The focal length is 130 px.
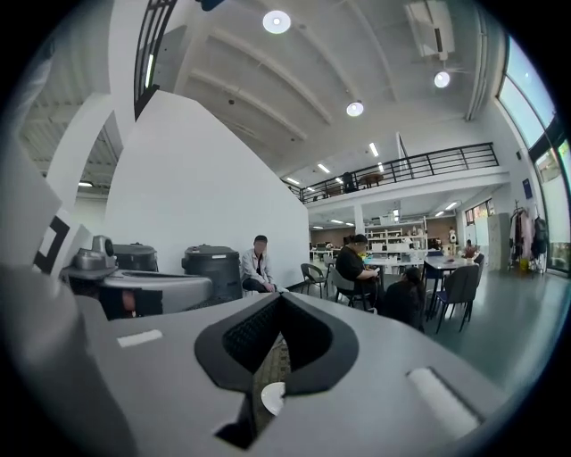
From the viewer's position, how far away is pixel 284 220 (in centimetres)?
270.7

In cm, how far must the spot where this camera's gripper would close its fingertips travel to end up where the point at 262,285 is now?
153.3

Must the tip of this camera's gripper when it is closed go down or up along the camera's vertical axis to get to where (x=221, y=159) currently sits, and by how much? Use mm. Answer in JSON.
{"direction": "up", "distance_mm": 1097}

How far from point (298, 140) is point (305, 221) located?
4.12 metres

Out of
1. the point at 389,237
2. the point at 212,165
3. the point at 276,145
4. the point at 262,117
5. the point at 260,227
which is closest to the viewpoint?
the point at 212,165

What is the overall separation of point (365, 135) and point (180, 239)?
237.84 inches

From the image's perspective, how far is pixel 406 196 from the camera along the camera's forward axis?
3.00m

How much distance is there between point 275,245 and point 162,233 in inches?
69.45

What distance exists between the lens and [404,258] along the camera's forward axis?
304.1 centimetres

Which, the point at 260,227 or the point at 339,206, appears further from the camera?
the point at 339,206

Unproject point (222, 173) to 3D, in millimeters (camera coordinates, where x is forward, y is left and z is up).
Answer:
(1834, 917, 802)

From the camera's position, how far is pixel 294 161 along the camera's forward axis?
597.3 centimetres

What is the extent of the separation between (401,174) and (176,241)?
5777 millimetres

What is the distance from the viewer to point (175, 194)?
1.36 meters

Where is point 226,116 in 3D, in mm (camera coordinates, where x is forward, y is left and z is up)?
(3726, 2031, 3907)

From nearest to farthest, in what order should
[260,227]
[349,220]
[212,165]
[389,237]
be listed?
[212,165], [260,227], [389,237], [349,220]

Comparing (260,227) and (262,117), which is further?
(262,117)

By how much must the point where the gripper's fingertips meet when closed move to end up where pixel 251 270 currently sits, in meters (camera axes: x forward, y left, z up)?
(1.458, 0.389, -0.471)

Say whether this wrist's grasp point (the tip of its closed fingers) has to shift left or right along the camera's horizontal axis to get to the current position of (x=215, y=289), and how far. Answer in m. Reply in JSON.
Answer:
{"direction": "left", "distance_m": 0.603}

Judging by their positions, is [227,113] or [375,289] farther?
[227,113]

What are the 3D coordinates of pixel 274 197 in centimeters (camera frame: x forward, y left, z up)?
(257.1, 18.3, 57.2)

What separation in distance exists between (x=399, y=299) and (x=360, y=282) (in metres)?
0.56

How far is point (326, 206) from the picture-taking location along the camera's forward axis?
465.8 centimetres

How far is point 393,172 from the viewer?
335.0 cm

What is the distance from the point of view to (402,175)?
9.956ft

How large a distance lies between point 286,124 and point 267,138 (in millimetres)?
1120

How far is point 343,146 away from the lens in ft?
14.95
